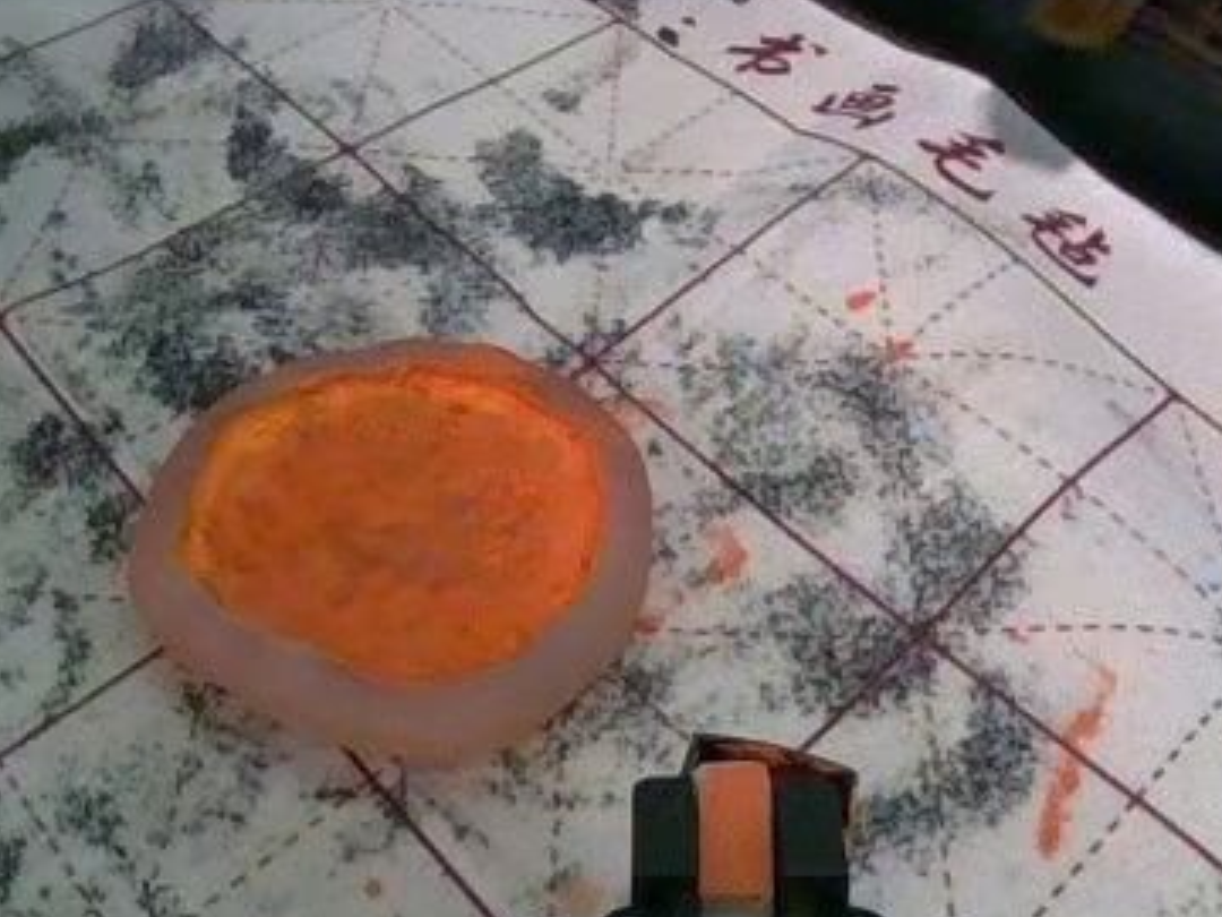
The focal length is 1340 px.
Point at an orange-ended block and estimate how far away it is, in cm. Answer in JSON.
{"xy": [734, 837], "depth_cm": 15.3}
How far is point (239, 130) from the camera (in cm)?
36.2
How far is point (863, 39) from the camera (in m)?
0.40
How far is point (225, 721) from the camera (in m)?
0.25
